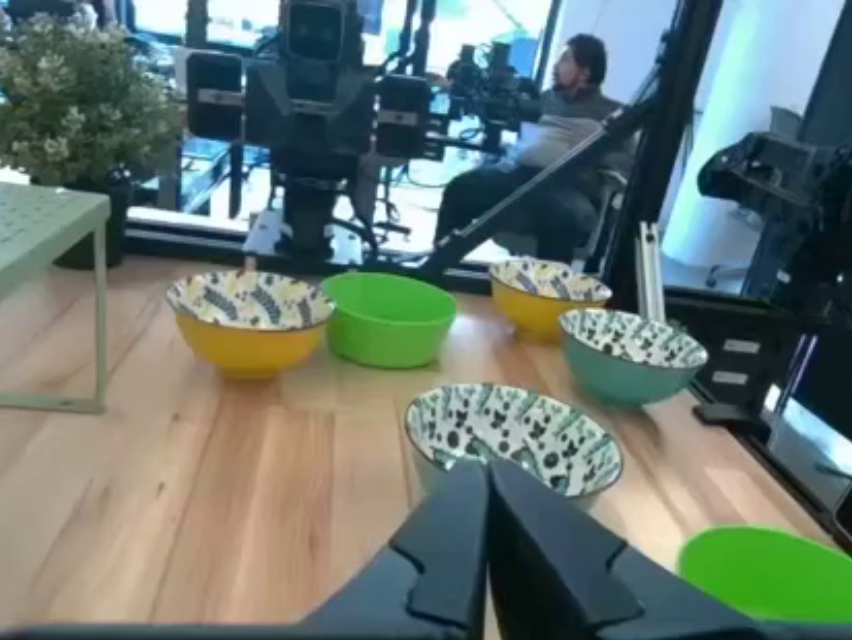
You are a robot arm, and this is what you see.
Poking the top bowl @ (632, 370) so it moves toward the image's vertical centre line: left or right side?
right
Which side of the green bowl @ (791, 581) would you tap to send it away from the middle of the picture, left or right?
left
